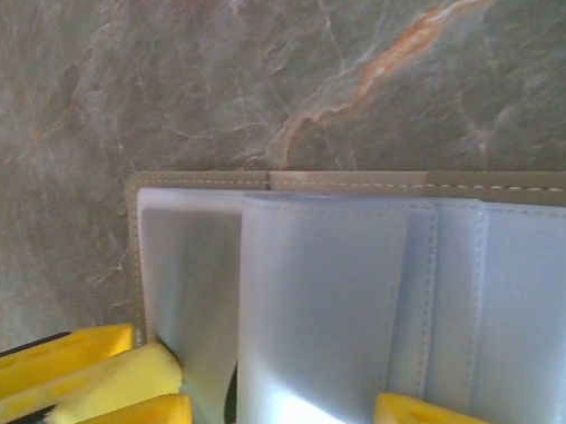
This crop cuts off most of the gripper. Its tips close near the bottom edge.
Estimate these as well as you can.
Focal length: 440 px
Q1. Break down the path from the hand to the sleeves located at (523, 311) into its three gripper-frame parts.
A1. right: 4.0 centimeters / up: 3.1 centimeters / back: 0.7 centimeters

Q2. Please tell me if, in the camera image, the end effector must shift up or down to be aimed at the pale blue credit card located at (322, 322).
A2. up

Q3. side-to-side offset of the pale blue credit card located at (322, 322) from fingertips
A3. right: 0.8 centimeters

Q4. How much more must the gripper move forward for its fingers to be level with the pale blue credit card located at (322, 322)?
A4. 0.9 centimeters

